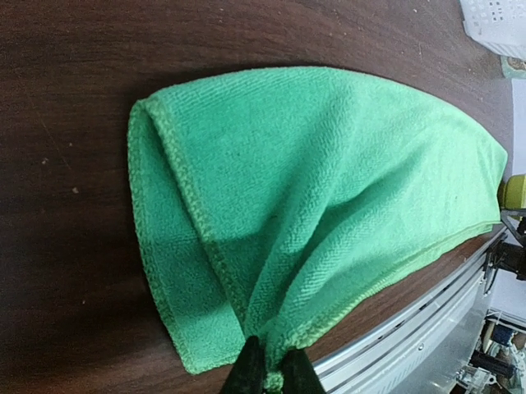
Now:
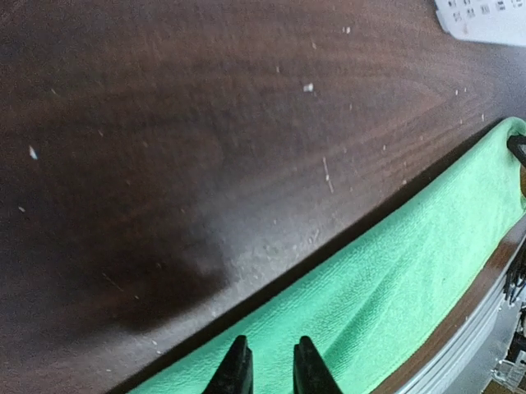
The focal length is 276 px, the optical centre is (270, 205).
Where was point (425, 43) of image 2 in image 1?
[457, 32]
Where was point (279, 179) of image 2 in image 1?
[404, 35]
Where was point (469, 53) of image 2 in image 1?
[477, 57]
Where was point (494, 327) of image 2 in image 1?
[473, 305]
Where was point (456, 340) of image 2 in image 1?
[457, 278]
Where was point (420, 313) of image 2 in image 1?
[453, 195]
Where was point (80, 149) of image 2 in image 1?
out of view
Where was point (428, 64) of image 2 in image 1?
[458, 43]
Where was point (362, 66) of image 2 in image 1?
[433, 19]
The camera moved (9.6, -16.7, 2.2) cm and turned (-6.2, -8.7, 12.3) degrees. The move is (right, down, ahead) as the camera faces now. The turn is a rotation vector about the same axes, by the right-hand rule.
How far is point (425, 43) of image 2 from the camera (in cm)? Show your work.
In image 1: (457, 32)
Lens distortion: too large to triangulate
Estimated depth ≈ 16.1 cm
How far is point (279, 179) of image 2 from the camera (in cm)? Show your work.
In image 1: (404, 35)
Lens distortion: too large to triangulate
Estimated depth ≈ 12.3 cm
